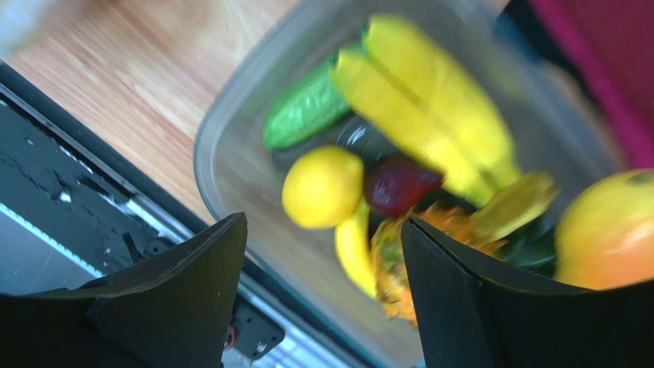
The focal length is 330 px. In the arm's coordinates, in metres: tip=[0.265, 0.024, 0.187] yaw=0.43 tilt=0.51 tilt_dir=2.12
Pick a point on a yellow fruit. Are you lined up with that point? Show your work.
Yellow fruit: at (323, 188)
Spot straight below the gripper: (336, 132)
Error right in the image ~ -0.008 m
Error up in the image ~ -0.030 m
Image right, in the arm's axes = (cos(yaw), sin(yaw)) = (cos(0.43), sin(0.43)) = (0.909, 0.417)
Image up, in the arm's axes = (-sin(yaw), cos(yaw)) = (-0.417, 0.909)
Move = error right * image right + error up * image up = -0.008 * (0.909, 0.417) + (-0.030) * (-0.417, 0.909) = (0.005, -0.031) m
New position = tip + move = (0.265, 0.024) + (0.005, -0.031) = (0.270, -0.007) m
Length of the move = sqrt(0.005**2 + (-0.031)**2) = 0.031 m
Lined up (within 0.02 m)? 0.031 >= 0.02, so no
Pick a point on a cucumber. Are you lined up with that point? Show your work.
Cucumber: at (307, 107)
Spot straight below the gripper: (336, 132)
Error right in the image ~ -0.021 m
Error up in the image ~ 0.031 m
Image right, in the arm's axes = (cos(yaw), sin(yaw)) = (cos(0.43), sin(0.43)) = (0.909, 0.417)
Image up, in the arm's axes = (-sin(yaw), cos(yaw)) = (-0.417, 0.909)
Move = error right * image right + error up * image up = -0.021 * (0.909, 0.417) + 0.031 * (-0.417, 0.909) = (-0.032, 0.019) m
New position = tip + move = (0.265, 0.024) + (-0.032, 0.019) = (0.233, 0.043) m
Length of the move = sqrt((-0.032)**2 + 0.019**2) = 0.037 m
Lined up (within 0.02 m)? 0.037 >= 0.02, so no
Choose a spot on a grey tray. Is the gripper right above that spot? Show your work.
Grey tray: at (207, 154)
Spot straight below the gripper: (336, 132)
Error right in the image ~ -0.096 m
Error up in the image ~ 0.000 m
Image right, in the arm's axes = (cos(yaw), sin(yaw)) = (cos(0.43), sin(0.43)) = (0.909, 0.417)
Image up, in the arm's axes = (-sin(yaw), cos(yaw)) = (-0.417, 0.909)
Move = error right * image right + error up * image up = -0.096 * (0.909, 0.417) + 0.000 * (-0.417, 0.909) = (-0.087, -0.040) m
New position = tip + move = (0.265, 0.024) + (-0.087, -0.040) = (0.178, -0.016) m
Length of the move = sqrt((-0.087)**2 + (-0.040)**2) = 0.096 m
Lined up (within 0.02 m)? 0.096 >= 0.02, so no
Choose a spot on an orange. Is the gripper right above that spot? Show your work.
Orange: at (607, 230)
Spot straight below the gripper: (336, 132)
Error right in the image ~ 0.162 m
Error up in the image ~ -0.026 m
Image right, in the arm's axes = (cos(yaw), sin(yaw)) = (cos(0.43), sin(0.43)) = (0.909, 0.417)
Image up, in the arm's axes = (-sin(yaw), cos(yaw)) = (-0.417, 0.909)
Move = error right * image right + error up * image up = 0.162 * (0.909, 0.417) + (-0.026) * (-0.417, 0.909) = (0.158, 0.044) m
New position = tip + move = (0.265, 0.024) + (0.158, 0.044) = (0.423, 0.068) m
Length of the move = sqrt(0.158**2 + 0.044**2) = 0.164 m
Lined up (within 0.02 m)? 0.164 >= 0.02, so no
